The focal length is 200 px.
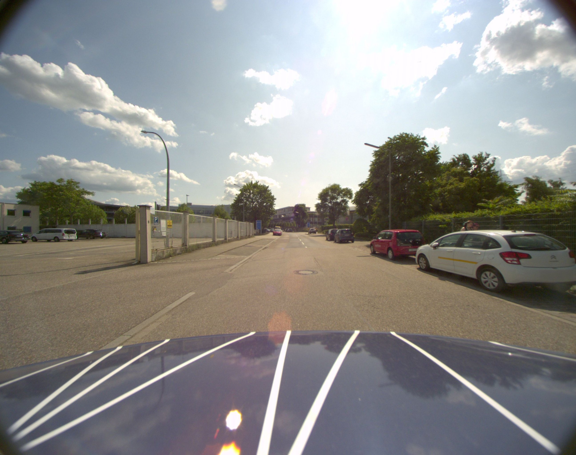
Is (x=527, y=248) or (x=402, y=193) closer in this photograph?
(x=527, y=248)

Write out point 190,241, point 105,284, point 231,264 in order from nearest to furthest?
point 105,284
point 231,264
point 190,241

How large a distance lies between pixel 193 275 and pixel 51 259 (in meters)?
10.9

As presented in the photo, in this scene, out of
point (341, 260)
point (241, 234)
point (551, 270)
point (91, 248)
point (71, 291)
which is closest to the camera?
point (551, 270)

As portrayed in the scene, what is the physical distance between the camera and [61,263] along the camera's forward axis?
32.2 ft

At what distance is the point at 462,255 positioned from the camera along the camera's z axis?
577cm

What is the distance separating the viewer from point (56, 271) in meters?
8.11

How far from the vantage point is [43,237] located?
94.4ft

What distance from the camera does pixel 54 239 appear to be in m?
28.8

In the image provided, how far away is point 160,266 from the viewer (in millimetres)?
8870

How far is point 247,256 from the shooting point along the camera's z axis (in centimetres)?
1232

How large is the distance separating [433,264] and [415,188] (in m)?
14.8

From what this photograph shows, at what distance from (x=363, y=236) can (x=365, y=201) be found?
15.6ft

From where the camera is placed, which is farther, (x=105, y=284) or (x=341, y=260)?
(x=341, y=260)

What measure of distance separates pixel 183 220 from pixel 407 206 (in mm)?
19399

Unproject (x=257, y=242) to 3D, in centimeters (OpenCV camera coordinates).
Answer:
(-364, 148, 2346)

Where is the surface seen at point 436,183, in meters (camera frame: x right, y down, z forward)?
(15.72, -4.92, 21.60)

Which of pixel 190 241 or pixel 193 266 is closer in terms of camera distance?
pixel 193 266

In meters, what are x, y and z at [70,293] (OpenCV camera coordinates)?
(-5.70, 1.66, 5.28)

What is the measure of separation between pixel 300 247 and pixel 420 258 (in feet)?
35.1

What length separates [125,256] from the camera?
11967 mm

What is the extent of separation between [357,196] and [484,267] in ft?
85.3

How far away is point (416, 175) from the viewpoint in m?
19.4
